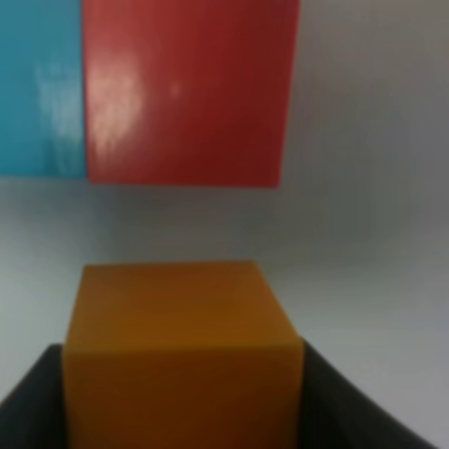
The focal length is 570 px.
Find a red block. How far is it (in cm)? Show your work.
Pixel: (188, 77)
Opposite edges: (86, 93), (289, 93)
Apparent size = 289 − 86 = 203 px
Physical size ≈ 3.9 cm
Depth = focal length × physical size ÷ apparent size = 570 × 3.9 ÷ 203 = 11.0 cm
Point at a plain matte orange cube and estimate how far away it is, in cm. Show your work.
Pixel: (183, 355)
Opposite edges: (64, 355), (302, 355)
Apparent size = 302 − 64 = 238 px
Physical size ≈ 4.1 cm
Depth = focal length × physical size ÷ apparent size = 570 × 4.1 ÷ 238 = 9.8 cm
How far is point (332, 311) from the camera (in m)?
0.17
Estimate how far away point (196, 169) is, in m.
0.12
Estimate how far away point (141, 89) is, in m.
0.11
